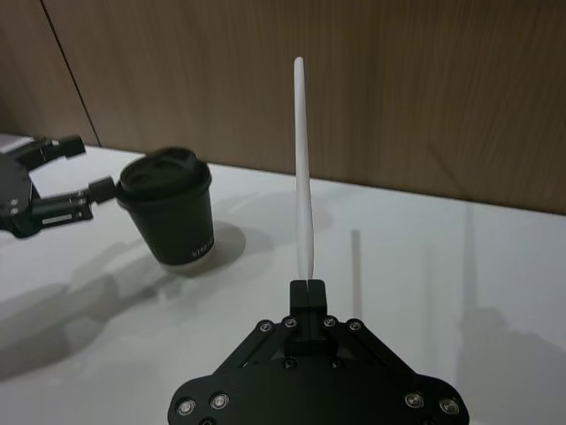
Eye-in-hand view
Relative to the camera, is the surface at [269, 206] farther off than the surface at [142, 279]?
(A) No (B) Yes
(B) Yes
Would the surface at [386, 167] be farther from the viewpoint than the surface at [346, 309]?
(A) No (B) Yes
(B) Yes
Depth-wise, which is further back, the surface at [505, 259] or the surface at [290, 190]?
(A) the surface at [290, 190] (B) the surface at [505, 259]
(A) the surface at [290, 190]
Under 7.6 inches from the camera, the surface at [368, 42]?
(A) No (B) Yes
(A) No
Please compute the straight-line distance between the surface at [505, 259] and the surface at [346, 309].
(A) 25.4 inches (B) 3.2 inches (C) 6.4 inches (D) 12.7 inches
(C) 6.4 inches
